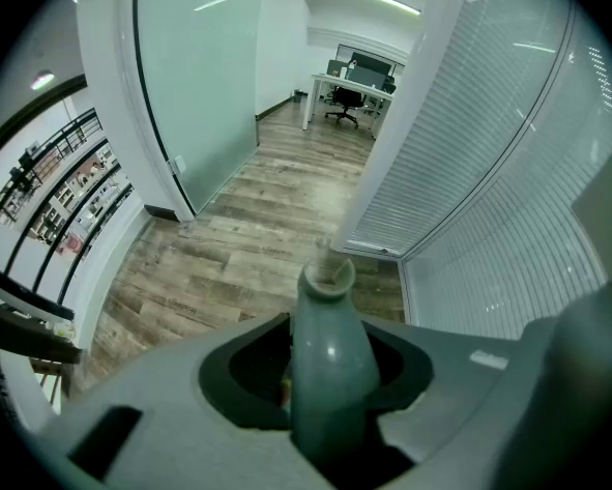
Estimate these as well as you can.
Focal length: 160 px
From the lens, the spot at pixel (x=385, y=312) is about 0.769 metres away.
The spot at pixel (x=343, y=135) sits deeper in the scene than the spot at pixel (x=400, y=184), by 1.565 metres.
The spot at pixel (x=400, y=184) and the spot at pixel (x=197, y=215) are 1.173 metres apart.
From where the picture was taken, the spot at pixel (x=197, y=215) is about 0.936 metres away.
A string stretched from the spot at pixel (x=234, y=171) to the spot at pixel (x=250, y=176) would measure 0.149 metres.
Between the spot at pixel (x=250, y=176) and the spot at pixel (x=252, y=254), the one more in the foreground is the spot at pixel (x=252, y=254).
